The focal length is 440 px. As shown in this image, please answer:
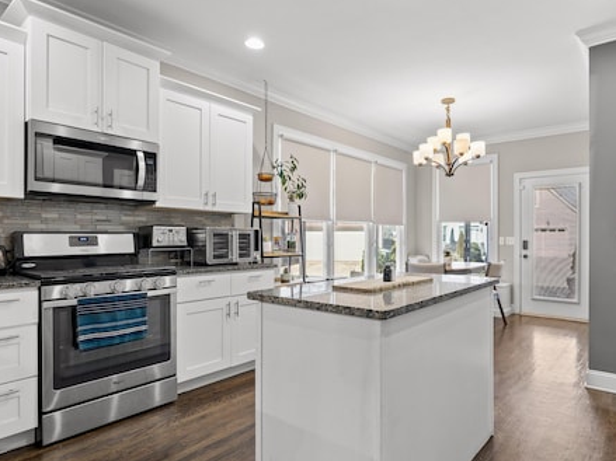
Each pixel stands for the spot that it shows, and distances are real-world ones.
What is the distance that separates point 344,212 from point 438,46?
2525 millimetres

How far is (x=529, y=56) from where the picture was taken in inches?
147

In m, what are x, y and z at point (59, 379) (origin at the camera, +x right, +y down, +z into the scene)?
(-1.42, 0.86, 2.62)

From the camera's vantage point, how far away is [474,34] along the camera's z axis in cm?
339

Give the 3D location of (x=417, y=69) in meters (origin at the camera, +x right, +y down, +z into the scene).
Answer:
(1.05, -1.53, 4.12)

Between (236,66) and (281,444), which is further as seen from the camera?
(236,66)

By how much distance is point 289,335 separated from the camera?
182 centimetres

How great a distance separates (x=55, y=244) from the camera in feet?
10.1

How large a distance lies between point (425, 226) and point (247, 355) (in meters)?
4.42

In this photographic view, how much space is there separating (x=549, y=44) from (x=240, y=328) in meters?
3.45

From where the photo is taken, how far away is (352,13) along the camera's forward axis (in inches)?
125

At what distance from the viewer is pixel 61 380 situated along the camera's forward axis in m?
2.62

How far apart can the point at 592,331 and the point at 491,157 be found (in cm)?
386

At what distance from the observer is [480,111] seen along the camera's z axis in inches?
211

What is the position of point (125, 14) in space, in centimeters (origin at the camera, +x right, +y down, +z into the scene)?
(-128, -153, 327)

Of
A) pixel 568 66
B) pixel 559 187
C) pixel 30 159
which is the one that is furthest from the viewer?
pixel 559 187

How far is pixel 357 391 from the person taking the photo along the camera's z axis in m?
1.58

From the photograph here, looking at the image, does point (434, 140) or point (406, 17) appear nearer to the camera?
point (406, 17)

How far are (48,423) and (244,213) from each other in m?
2.26

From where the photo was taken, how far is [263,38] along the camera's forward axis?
3595 mm

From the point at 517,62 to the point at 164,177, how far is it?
3.23 m

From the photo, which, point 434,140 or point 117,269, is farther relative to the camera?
point 434,140

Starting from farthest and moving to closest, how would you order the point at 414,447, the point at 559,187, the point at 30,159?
the point at 559,187
the point at 30,159
the point at 414,447
